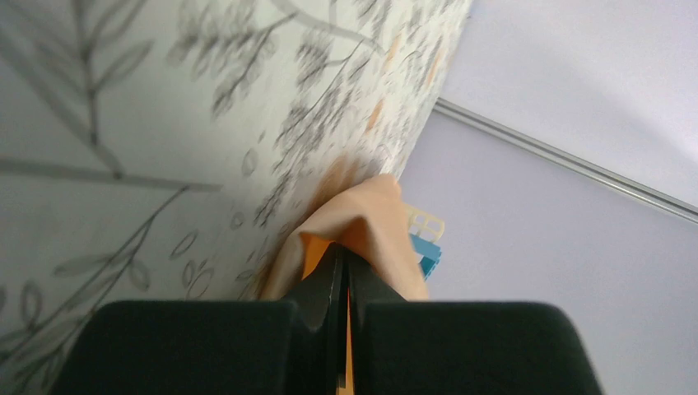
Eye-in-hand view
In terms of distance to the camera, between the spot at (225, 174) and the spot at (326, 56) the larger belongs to the spot at (326, 56).
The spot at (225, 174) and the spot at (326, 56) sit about 4cm from each other.
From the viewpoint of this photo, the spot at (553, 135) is 83cm away.
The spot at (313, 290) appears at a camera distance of 9cm.
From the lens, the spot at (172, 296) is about 7cm away.
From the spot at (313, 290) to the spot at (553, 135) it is 90cm.
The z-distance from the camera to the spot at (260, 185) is 8cm.
